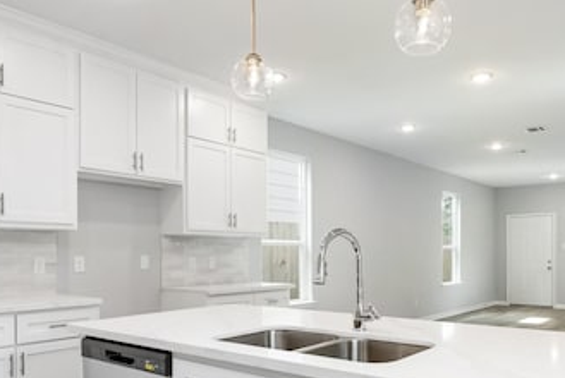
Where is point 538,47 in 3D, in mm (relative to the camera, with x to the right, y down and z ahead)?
(1777, -965, 3659)

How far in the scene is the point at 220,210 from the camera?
14.4 ft

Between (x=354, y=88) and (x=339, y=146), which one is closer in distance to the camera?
(x=354, y=88)

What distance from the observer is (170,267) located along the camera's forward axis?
14.3 ft

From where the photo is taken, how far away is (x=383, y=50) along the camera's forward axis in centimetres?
379

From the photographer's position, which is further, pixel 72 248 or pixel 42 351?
pixel 72 248

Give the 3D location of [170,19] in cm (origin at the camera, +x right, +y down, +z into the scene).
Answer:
(-68, -102, 339)

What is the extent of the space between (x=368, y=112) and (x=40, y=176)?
3188 mm

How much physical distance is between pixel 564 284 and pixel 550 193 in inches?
73.2

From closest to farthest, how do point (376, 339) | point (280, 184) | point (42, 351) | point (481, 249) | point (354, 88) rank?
point (376, 339)
point (42, 351)
point (354, 88)
point (280, 184)
point (481, 249)

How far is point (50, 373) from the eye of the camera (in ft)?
9.95

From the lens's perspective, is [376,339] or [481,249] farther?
[481,249]

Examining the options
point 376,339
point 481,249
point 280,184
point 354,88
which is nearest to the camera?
point 376,339

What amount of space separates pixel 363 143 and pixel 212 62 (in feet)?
10.2

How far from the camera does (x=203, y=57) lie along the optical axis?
3.98 m

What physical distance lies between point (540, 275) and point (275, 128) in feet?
24.8

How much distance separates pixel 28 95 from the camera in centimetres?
327

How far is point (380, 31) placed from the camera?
349 centimetres

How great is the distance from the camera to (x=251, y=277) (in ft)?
16.9

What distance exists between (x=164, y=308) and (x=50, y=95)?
72.6 inches

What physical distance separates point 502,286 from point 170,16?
9.69 m

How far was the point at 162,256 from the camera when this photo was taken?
4332 mm

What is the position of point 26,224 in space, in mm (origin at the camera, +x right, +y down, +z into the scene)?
(-1520, 224, 3157)
